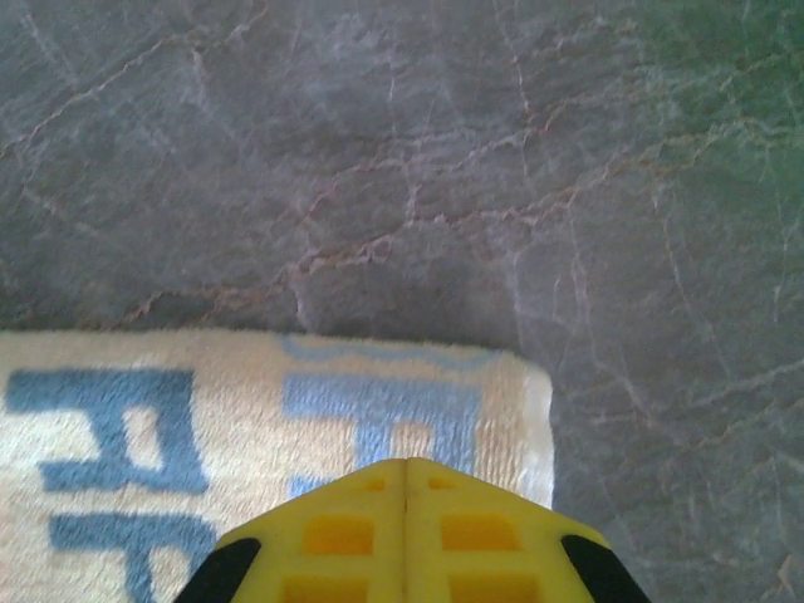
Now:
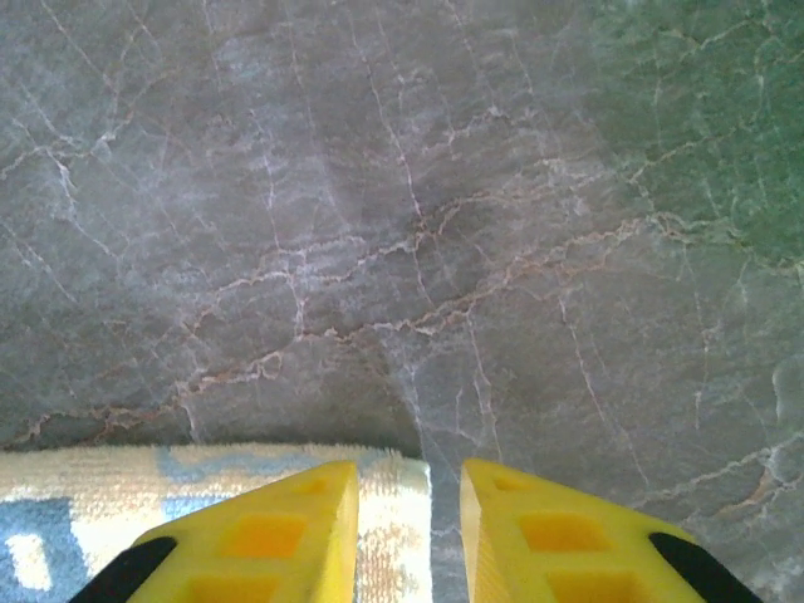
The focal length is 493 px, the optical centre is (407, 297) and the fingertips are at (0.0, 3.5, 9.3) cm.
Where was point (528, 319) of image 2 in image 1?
[623, 213]
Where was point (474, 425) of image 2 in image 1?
[569, 312]
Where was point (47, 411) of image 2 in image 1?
[158, 289]
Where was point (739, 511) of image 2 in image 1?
out of view
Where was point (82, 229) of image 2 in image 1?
[209, 113]
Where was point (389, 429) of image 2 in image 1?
[490, 314]
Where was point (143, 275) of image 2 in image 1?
[264, 159]
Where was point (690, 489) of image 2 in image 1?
[768, 381]
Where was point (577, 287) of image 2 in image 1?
[668, 184]
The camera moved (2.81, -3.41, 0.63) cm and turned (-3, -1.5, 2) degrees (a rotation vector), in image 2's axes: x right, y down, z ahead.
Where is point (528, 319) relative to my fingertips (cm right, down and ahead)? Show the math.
In image 1: (623, 213)
Lens distortion: small
Corrected for the turn = (623, 213) rotated by (3, 1.5, -2) degrees = (637, 177)
Shift in y = 177 - 319 = -142 px
Pixels from centre = 177 - 297 = -120 px
Depth = (focal length * move down - pixels from centre * move ahead) / shift = (493 * (-3.41) - (-120) * 0.63) / (-142) = (-1681.13 - (-75.6)) / (-142) = -1605.53 / (-142) = 11.3 cm
Right of the camera = (x - centre x) * depth / focal length = (528 - 407) * 11.3 / 493 = 2.8 cm
Down from the camera = (y - centre y) * depth / focal length = (319 - 297) * 11.3 / 493 = 0.5 cm
Offset = (right, down, depth) - fingertips = (2.8, 0.5, 11.3) - (0.0, 3.5, 9.3) = (2.8, -3.0, 2.0) cm
Between the fingers? no
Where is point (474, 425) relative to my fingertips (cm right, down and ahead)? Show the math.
In image 1: (569, 312)
Lens distortion: small
Corrected for the turn = (569, 312) rotated by (3, 1.5, -2) degrees = (583, 280)
Shift in y = 280 - 425 = -145 px
Pixels from centre = 280 - 297 = -17 px
Depth = (focal length * move down - pixels from centre * move ahead) / shift = (493 * (-3.41) - (-17) * 0.63) / (-145) = (-1681.13 - (-10.71)) / (-145) = -1670.42 / (-145) = 11.5 cm
Right of the camera = (x - centre x) * depth / focal length = (474 - 407) * 11.5 / 493 = 1.6 cm
Down from the camera = (y - centre y) * depth / focal length = (425 - 297) * 11.5 / 493 = 3.0 cm
Offset = (right, down, depth) - fingertips = (1.6, 3.0, 11.5) - (0.0, 3.5, 9.3) = (1.6, -0.5, 2.2) cm
Between the fingers? no
